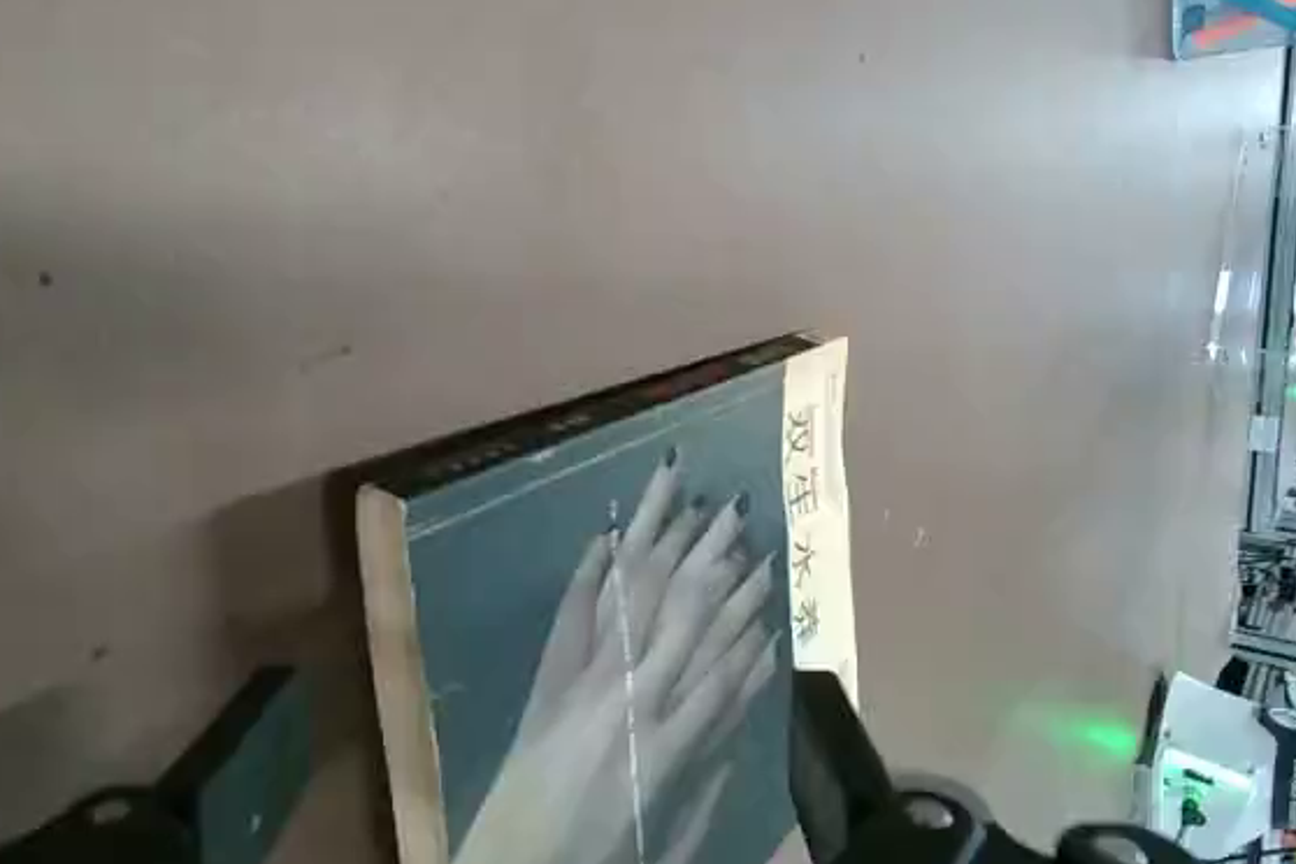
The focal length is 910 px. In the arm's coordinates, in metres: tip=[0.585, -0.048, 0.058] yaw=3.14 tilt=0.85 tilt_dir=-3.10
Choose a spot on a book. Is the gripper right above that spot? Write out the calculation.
Book: at (600, 574)
Going straight down, the gripper lands at: (448, 647)
Offset right in the picture ~ 0.050 m
Offset up in the picture ~ 0.002 m
Picture right, in the arm's axes = (cos(yaw), sin(yaw)) = (cos(3.14), sin(3.14)) = (-1.000, 0.002)
Picture up, in the arm's axes = (-sin(yaw), cos(yaw)) = (-0.002, -1.000)
Move = offset right * picture right + offset up * picture up = 0.050 * (-1.000, 0.002) + 0.002 * (-0.002, -1.000) = (-0.050, -0.002) m
New position = tip + move = (0.585, -0.048) + (-0.050, -0.002) = (0.535, -0.050) m
Length of the move = sqrt((-0.050)**2 + (-0.002)**2) = 0.050 m
Lined up (within 0.02 m)? 0.050 >= 0.02, so no
